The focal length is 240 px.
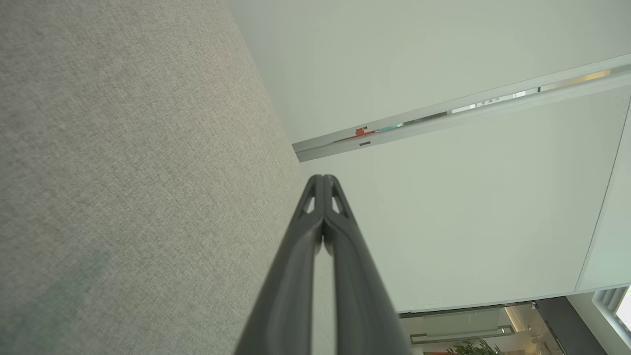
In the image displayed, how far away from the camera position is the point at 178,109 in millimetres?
201

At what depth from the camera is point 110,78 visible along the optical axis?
153mm

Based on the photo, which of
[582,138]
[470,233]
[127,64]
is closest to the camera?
[127,64]

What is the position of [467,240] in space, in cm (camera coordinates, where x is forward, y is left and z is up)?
(93.3, -58.9, -28.2)

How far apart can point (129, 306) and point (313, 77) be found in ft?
2.121

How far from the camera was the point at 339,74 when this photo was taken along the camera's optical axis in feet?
2.190

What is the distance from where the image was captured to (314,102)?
0.715 metres

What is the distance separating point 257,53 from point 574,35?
80.0 cm

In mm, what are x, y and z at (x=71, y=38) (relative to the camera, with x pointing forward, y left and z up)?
(136, 147, 78)

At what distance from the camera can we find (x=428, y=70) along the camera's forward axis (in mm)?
637

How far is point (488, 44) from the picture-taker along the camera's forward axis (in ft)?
1.933

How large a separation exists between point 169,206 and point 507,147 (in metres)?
0.886

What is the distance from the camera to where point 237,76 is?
312 millimetres

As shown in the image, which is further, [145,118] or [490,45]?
[490,45]

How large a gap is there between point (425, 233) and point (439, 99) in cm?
52.2

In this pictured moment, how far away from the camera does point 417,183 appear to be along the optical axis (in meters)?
0.823

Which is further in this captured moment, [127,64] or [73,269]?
[127,64]

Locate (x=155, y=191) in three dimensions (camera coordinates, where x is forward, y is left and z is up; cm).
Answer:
(16.6, 11.2, -1.6)

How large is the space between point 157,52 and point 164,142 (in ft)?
0.260

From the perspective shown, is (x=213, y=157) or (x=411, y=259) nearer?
(x=213, y=157)

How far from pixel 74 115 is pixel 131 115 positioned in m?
0.034

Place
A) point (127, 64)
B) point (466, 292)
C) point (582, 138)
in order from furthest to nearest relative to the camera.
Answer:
point (466, 292)
point (582, 138)
point (127, 64)

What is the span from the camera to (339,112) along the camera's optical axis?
72.3 cm
